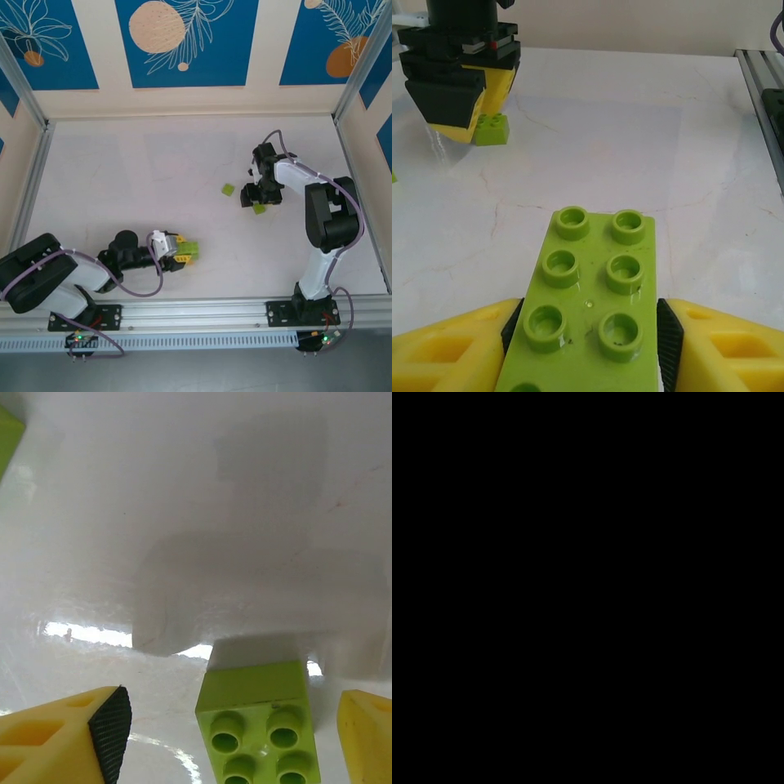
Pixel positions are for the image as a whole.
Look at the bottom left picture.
1. How far am I from the small square green brick at x=256, y=723, measured at the fingertips?
1.0 centimetres
